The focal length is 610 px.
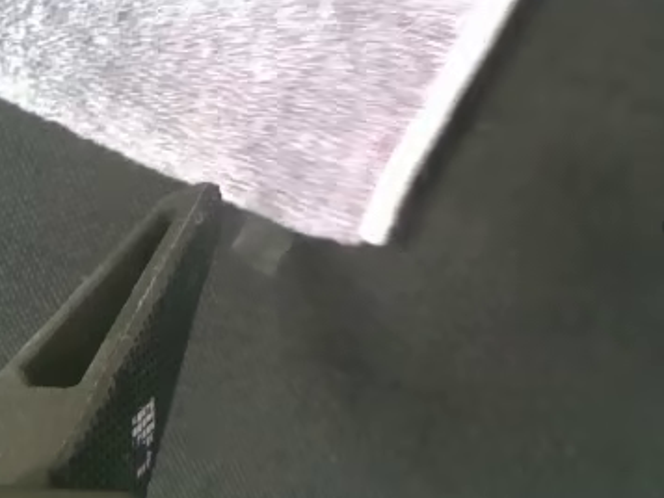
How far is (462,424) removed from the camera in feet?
0.61

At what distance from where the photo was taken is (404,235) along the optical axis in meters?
0.16

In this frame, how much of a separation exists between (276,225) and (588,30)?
0.308 ft

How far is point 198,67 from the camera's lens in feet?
0.48

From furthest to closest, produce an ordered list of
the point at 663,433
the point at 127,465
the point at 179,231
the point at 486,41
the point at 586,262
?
the point at 663,433, the point at 586,262, the point at 486,41, the point at 179,231, the point at 127,465

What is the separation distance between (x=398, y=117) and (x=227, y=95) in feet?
0.14

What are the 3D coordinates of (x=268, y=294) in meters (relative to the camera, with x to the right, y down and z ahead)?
(-0.017, 0.013, 0.172)

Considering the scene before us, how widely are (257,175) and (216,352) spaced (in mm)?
57

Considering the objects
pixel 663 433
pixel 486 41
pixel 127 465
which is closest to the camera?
pixel 127 465

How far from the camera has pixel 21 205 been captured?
16.4 centimetres

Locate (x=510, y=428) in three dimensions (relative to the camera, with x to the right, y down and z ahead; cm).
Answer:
(5.6, 5.6, 18.7)

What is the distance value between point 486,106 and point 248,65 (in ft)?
0.19

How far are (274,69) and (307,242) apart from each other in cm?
4.7

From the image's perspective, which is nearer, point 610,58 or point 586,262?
point 610,58

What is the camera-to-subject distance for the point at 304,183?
15.4cm

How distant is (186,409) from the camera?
18.8 cm

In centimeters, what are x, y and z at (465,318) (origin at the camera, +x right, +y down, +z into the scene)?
(3.9, 2.0, 17.3)

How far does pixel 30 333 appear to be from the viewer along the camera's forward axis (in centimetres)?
17.9

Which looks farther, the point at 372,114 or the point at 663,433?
the point at 663,433

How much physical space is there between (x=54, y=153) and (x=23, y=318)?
0.05 meters

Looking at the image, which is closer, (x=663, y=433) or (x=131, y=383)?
(x=131, y=383)

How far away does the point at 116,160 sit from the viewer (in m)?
0.16

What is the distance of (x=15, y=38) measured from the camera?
14.6 centimetres
